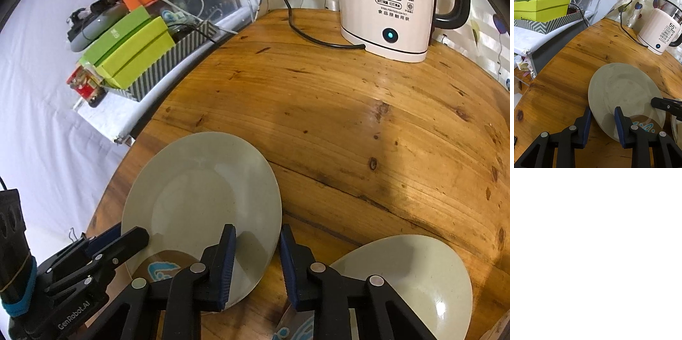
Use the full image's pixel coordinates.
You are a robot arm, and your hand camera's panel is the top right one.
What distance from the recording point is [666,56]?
0.39 meters

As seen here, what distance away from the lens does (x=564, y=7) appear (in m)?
0.24

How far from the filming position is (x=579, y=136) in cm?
6.9

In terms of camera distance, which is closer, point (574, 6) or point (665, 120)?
point (665, 120)

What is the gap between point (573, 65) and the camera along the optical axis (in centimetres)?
17.0

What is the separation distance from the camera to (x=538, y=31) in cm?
20.3

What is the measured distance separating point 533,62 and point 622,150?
302 millimetres

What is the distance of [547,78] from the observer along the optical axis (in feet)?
0.46

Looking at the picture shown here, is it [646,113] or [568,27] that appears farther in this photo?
[568,27]

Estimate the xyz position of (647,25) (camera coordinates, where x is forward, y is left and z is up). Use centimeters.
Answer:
(29.5, -19.7, 23.9)

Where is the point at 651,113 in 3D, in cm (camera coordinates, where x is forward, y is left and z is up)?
(14.3, -9.5, -5.1)

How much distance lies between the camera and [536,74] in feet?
0.91

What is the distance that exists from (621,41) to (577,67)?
0.637 feet

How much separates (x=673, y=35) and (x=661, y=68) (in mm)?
162

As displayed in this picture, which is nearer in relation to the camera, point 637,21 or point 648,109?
point 648,109

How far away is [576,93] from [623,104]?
0.247 feet

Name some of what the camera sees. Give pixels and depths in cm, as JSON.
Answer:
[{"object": "desk", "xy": [572, 68], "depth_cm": 16.6}, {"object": "plate", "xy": [623, 89], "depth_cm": 15.6}]

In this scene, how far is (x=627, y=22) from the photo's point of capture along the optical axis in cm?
43.1
